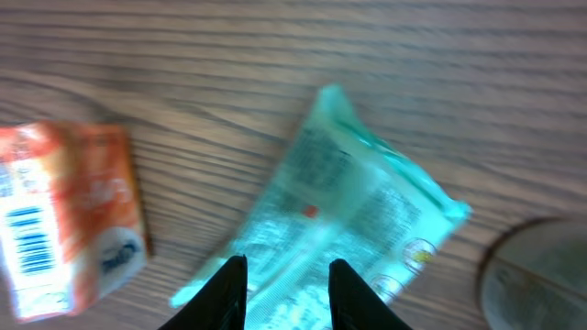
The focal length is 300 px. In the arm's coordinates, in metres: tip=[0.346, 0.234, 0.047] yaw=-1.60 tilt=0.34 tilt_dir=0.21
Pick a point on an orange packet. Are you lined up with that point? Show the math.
Orange packet: at (71, 225)
Spot straight below the gripper: (297, 234)
Gap right in the image ≈ -0.086 m
Gap up in the image ≈ 0.008 m
Image right, in the arm's axes = (cos(yaw), sin(yaw)) = (cos(-1.60), sin(-1.60)) = (-0.029, -1.000)
Image up, in the arm's axes = (-sin(yaw), cos(yaw)) = (1.000, -0.029)
Move = gap right * image right + gap up * image up = -0.086 * (-0.029, -1.000) + 0.008 * (1.000, -0.029) = (0.010, 0.086) m
New position = tip + move = (0.346, 0.234) + (0.010, 0.086) = (0.356, 0.320) m
Distance to move = sqrt(0.010^2 + 0.086^2) = 0.087 m
Lined up (within 0.02 m)? 0.087 >= 0.02, so no
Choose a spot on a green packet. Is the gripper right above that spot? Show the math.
Green packet: at (351, 205)
Spot straight below the gripper: (297, 234)
Gap right in the image ≈ 0.023 m
Gap up in the image ≈ 0.015 m
Image right, in the arm's axes = (cos(yaw), sin(yaw)) = (cos(-1.60), sin(-1.60)) = (-0.029, -1.000)
Image up, in the arm's axes = (-sin(yaw), cos(yaw)) = (1.000, -0.029)
Move = gap right * image right + gap up * image up = 0.023 * (-0.029, -1.000) + 0.015 * (1.000, -0.029) = (0.014, -0.023) m
New position = tip + move = (0.346, 0.234) + (0.014, -0.023) = (0.360, 0.211) m
Distance to move = sqrt(0.014^2 + (-0.023)^2) = 0.027 m
Lined up (within 0.02 m)? 0.027 >= 0.02, so no
